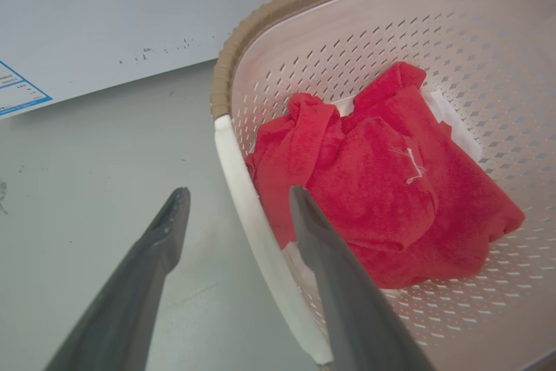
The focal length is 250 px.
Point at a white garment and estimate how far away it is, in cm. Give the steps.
Location: (440, 107)
Edges: (429, 91), (478, 160)
Apparent size = sqrt((478 - 429)**2 + (160 - 91)**2) = 85 px
True size ~ 9.6 cm
Distance = focal length * true size / apparent size = 250 * 9.6 / 85 = 28.2 cm
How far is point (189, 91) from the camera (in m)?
0.316
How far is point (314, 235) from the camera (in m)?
0.075
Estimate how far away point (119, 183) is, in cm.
29.8
